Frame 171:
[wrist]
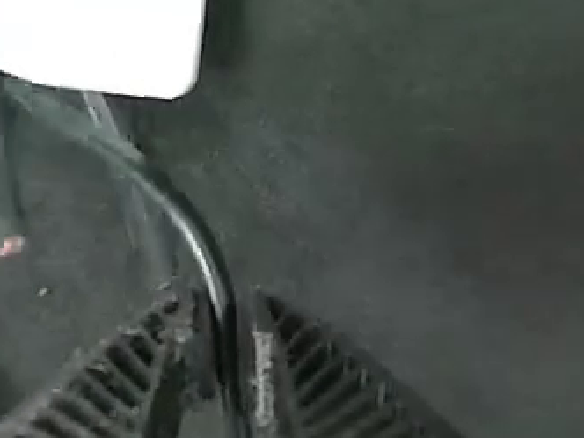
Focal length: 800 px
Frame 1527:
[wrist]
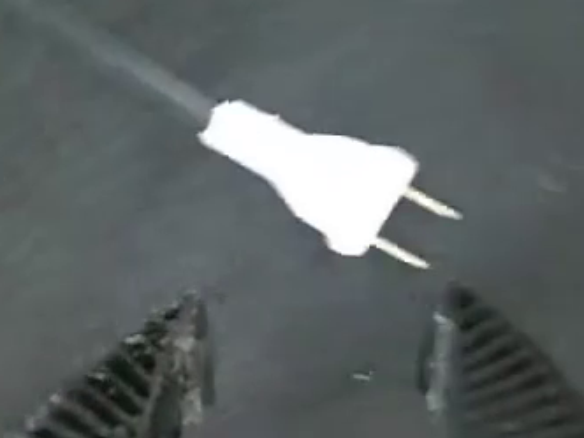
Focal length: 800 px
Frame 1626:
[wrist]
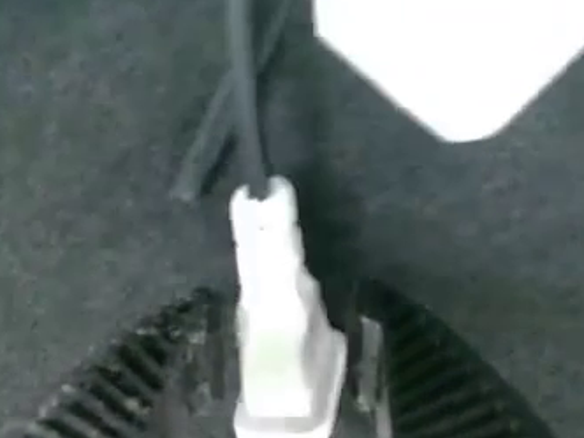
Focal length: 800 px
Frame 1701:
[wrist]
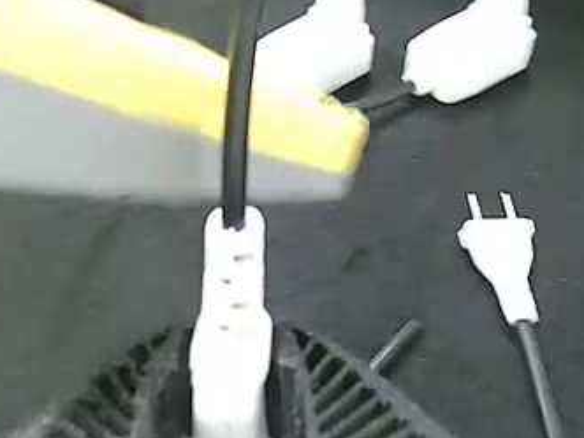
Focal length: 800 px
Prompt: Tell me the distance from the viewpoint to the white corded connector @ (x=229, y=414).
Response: 0.12 m.

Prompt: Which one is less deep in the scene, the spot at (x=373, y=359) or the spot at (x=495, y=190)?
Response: The spot at (x=373, y=359) is closer.

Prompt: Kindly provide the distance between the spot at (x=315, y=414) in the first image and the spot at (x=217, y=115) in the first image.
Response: 0.07 m or so.

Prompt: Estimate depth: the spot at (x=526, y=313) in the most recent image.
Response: The spot at (x=526, y=313) in the most recent image sits about 0.26 m away.

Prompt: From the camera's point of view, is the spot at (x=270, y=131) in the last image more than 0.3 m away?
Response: No

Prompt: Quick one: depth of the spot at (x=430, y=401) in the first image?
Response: Somewhere near 0.17 m.

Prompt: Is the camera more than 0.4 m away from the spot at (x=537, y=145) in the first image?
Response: No

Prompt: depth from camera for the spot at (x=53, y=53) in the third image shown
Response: It's about 0.11 m away.

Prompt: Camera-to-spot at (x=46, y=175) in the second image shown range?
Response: Close to 0.16 m.

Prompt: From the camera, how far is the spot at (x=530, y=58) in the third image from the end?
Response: The spot at (x=530, y=58) in the third image from the end sits about 0.17 m away.

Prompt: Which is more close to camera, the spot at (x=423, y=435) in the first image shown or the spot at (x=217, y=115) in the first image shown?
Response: It's the spot at (x=423, y=435) in the first image shown.

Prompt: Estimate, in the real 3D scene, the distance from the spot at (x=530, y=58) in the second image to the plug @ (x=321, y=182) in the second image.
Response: Straight line: 0.05 m.

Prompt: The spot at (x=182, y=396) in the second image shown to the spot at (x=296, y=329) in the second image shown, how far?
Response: They're about 0.07 m apart.

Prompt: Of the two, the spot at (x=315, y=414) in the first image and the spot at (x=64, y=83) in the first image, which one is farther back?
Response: The spot at (x=64, y=83) in the first image is deeper.

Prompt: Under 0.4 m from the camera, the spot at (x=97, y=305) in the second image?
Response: Yes

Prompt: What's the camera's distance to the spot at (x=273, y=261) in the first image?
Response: About 0.16 m from the camera.

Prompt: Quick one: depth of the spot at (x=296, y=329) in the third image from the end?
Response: Its depth is about 0.18 m.

